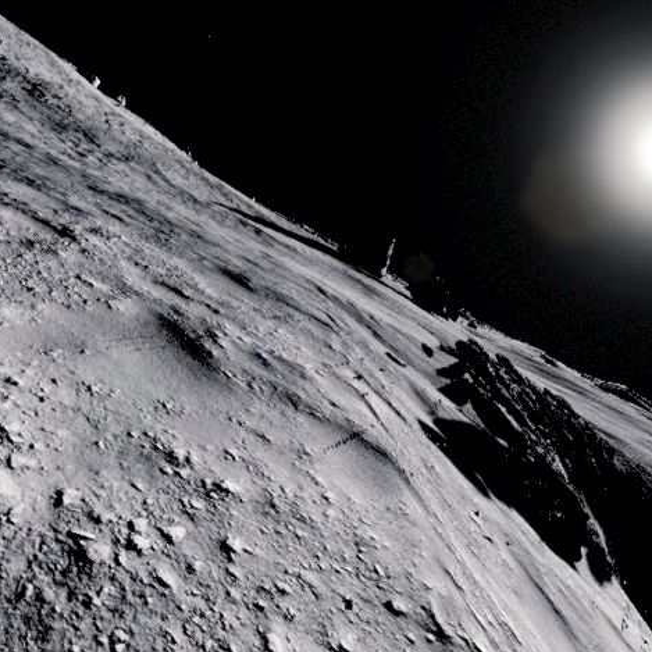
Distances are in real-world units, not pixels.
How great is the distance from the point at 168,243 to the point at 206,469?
6213 mm

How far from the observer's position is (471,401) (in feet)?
26.7

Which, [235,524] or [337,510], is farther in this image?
[337,510]

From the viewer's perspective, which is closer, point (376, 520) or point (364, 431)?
point (376, 520)

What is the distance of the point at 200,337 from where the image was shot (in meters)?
3.75

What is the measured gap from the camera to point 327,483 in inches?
101

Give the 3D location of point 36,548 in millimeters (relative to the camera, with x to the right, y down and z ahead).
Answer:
(-834, 640, 1390)

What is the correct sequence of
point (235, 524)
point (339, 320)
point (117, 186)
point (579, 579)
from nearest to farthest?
point (235, 524) → point (579, 579) → point (339, 320) → point (117, 186)

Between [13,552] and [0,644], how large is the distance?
0.88 feet

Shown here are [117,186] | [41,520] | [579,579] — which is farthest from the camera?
[117,186]

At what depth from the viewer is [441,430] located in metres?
7.67

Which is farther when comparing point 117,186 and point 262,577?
point 117,186

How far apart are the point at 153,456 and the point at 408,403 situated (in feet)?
17.8

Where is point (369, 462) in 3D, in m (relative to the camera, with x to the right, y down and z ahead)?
(0.30, 0.92, 3.09)

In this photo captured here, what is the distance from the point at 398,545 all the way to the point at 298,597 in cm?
79

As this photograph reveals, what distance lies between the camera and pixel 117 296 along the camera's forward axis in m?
3.66

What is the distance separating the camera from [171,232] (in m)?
9.36

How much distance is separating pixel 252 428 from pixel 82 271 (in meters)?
2.19

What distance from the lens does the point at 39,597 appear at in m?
1.27

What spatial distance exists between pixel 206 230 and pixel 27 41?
64614 mm

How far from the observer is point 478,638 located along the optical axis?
207cm

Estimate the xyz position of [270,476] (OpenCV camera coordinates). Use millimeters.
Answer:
(-276, 757, 2338)

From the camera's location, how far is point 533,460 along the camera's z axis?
7.85 meters
